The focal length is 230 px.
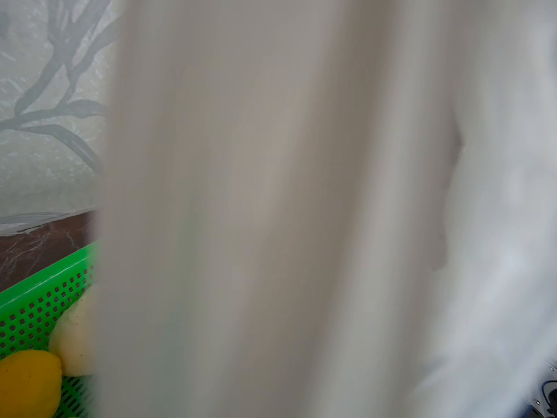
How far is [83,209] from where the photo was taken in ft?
1.385

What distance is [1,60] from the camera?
255 mm

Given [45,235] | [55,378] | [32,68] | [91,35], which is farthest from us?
[45,235]

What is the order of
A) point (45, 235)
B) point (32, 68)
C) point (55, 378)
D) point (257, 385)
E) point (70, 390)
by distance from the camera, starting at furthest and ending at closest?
1. point (45, 235)
2. point (32, 68)
3. point (70, 390)
4. point (55, 378)
5. point (257, 385)

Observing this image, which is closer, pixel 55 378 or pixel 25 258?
pixel 55 378

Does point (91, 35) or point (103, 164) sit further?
point (103, 164)

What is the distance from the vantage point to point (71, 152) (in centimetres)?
36.1

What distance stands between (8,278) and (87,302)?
0.509 ft

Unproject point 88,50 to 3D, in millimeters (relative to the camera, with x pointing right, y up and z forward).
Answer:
(-266, 208, 310)

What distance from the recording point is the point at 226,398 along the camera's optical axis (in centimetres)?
19.5

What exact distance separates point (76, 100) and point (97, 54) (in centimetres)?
7.1

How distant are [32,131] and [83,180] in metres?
0.104

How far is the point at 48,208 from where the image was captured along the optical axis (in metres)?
0.379

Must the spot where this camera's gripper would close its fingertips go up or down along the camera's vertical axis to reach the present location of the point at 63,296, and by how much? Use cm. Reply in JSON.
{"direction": "down", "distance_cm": 4.1}

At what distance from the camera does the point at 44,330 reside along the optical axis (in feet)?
0.776

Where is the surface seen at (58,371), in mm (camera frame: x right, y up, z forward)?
(-211, -146, 211)

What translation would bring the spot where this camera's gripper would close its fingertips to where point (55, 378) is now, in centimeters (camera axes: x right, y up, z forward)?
(-20.2, -9.9, 11.1)

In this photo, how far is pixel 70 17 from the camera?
27.9cm

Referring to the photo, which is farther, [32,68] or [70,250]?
[70,250]

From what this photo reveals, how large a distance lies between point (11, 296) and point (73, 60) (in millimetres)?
288

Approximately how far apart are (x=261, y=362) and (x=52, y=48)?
42.2 centimetres

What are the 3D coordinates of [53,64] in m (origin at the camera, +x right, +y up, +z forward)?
(-0.299, 0.180, 0.290)

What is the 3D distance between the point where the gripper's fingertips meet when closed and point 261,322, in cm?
3.0

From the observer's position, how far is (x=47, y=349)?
241 millimetres

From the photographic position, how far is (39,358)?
0.202 meters

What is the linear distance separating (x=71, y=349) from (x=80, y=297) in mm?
52
